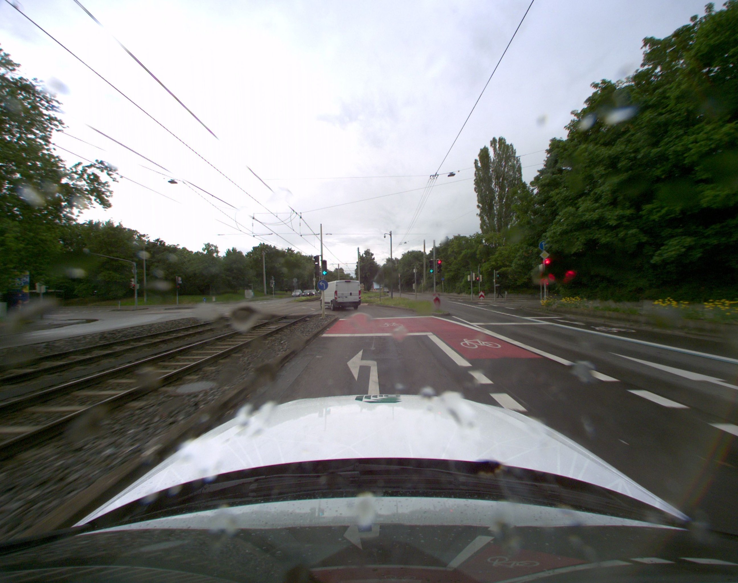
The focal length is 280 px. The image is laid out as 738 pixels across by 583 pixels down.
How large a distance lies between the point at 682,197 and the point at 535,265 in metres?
8.26

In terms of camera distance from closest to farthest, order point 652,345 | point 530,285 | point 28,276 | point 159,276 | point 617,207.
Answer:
point 652,345 → point 617,207 → point 28,276 → point 530,285 → point 159,276

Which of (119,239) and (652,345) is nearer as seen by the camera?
(652,345)

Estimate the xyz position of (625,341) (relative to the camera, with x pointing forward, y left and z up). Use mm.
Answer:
(7589, -6922, -1397)

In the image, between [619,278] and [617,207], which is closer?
[617,207]

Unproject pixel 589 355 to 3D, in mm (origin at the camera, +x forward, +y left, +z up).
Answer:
(6111, -4758, -1430)

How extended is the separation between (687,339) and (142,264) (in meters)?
58.9

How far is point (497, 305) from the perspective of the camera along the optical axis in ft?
71.9

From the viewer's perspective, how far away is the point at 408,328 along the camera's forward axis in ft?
34.7

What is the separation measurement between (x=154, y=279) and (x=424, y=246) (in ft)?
175

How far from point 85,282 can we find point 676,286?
69.7 m

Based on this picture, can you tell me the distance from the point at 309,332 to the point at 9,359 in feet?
24.7

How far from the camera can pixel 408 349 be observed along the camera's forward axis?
23.1ft

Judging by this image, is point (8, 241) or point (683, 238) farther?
point (8, 241)

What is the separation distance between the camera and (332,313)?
17703 millimetres

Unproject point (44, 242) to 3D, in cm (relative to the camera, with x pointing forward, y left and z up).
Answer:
(1613, 1926, 273)

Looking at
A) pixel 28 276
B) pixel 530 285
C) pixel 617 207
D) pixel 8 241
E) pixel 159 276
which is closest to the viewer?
pixel 617 207

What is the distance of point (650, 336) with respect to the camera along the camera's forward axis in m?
8.19

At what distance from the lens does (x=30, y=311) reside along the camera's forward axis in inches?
802

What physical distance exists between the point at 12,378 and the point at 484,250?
40.1m

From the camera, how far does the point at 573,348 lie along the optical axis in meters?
6.76

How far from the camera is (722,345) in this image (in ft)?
22.7

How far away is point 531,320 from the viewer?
12496 millimetres
